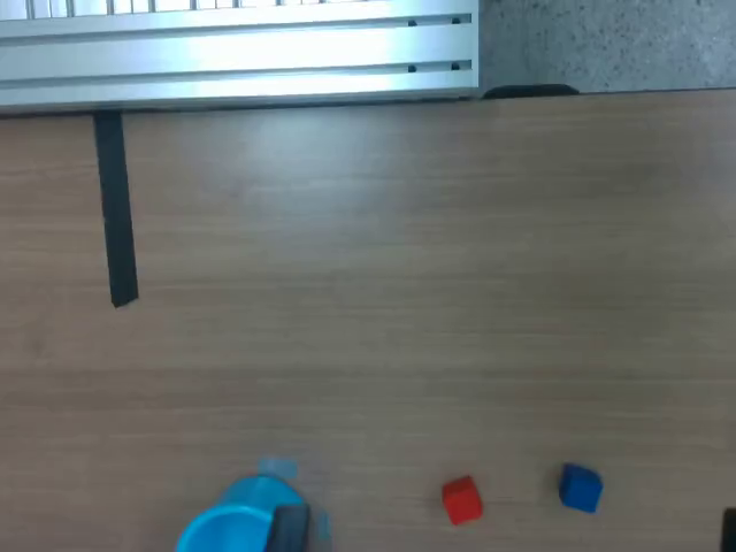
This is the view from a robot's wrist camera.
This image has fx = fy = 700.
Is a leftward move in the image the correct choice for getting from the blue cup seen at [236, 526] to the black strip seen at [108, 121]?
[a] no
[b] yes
[b] yes
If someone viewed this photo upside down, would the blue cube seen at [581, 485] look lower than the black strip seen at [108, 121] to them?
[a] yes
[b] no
[b] no
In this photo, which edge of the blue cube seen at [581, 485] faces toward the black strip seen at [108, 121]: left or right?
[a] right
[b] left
[b] left
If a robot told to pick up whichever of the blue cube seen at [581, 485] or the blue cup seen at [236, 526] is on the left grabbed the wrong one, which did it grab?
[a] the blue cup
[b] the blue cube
[b] the blue cube
